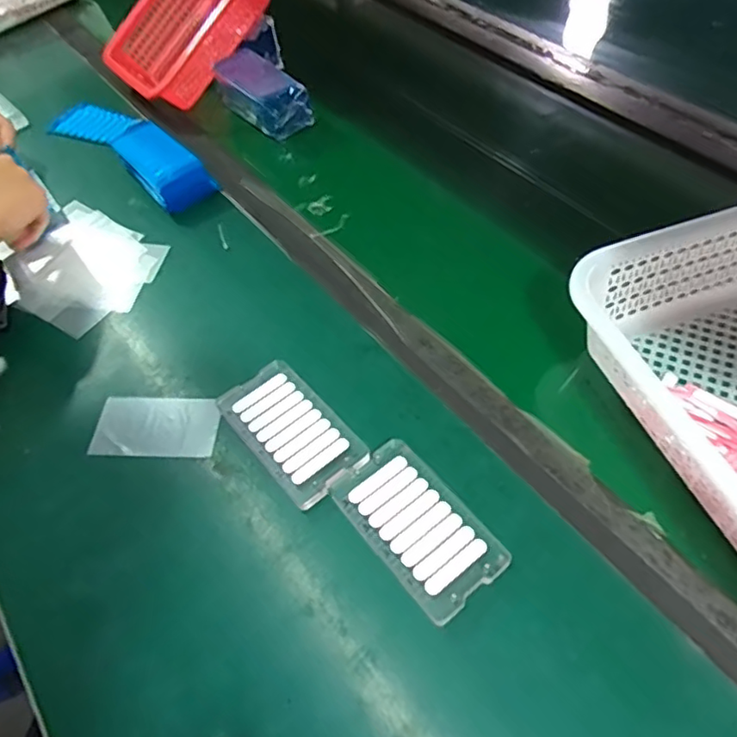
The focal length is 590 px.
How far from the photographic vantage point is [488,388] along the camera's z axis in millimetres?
497

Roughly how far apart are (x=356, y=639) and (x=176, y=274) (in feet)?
1.29

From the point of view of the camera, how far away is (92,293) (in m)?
0.58

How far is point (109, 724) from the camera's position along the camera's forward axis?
366mm

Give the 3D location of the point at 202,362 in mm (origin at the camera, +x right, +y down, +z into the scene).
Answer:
(-147, -6, 527)

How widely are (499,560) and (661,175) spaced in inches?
20.52

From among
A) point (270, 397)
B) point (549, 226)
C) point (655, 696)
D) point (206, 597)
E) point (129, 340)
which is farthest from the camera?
point (549, 226)

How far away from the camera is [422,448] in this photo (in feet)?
1.52

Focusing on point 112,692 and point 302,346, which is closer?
point 112,692

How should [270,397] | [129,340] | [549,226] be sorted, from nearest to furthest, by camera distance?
[270,397] → [129,340] → [549,226]

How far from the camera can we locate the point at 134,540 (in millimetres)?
434

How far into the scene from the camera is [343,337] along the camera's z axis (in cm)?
52.6

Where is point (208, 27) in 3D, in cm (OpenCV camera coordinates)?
(-20.3, -43.3, 75.5)

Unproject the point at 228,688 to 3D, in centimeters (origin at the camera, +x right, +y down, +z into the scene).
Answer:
(-8.8, 20.2, 37.5)

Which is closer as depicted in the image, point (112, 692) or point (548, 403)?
point (112, 692)

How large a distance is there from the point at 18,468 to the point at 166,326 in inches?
6.74

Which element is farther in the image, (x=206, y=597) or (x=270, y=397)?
(x=270, y=397)

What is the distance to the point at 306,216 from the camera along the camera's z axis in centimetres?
64.0

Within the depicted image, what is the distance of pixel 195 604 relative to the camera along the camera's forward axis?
0.40m

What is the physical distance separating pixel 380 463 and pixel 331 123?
0.48 meters

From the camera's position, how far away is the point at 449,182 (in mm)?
673

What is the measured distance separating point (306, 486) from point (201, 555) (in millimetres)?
88

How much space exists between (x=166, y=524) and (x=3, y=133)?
57.5 cm
